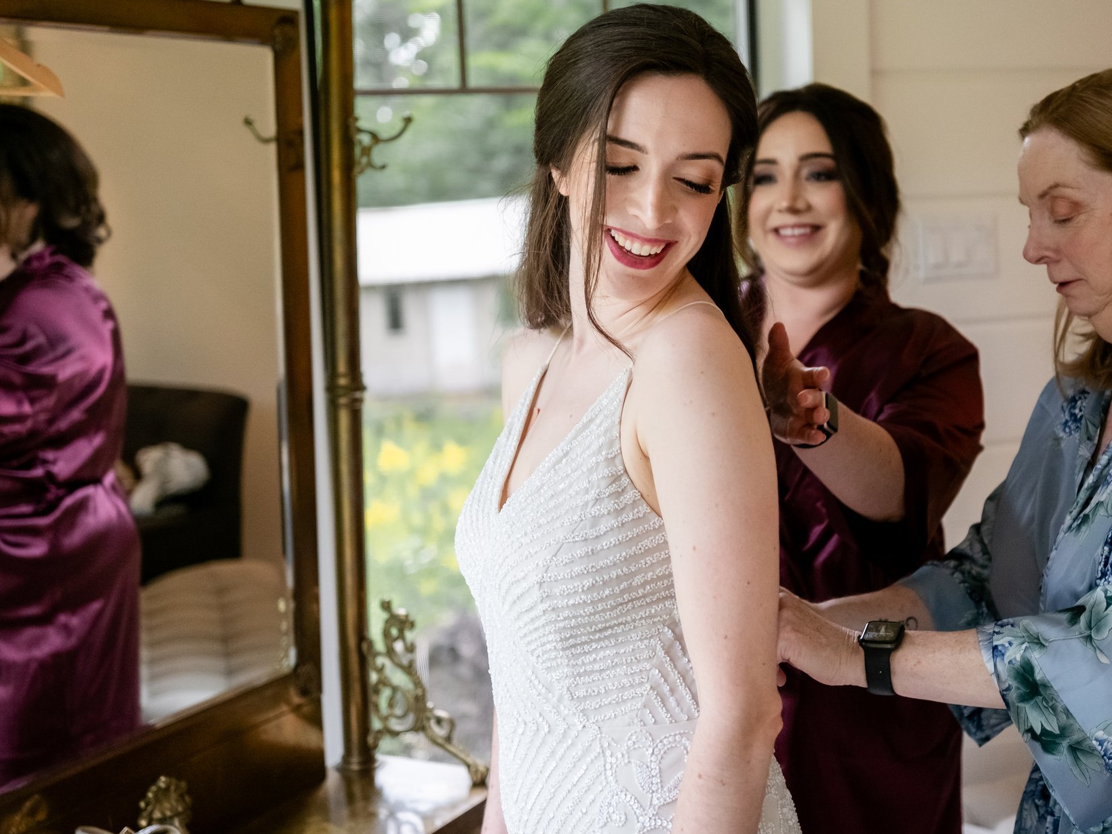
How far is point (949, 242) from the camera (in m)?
2.627
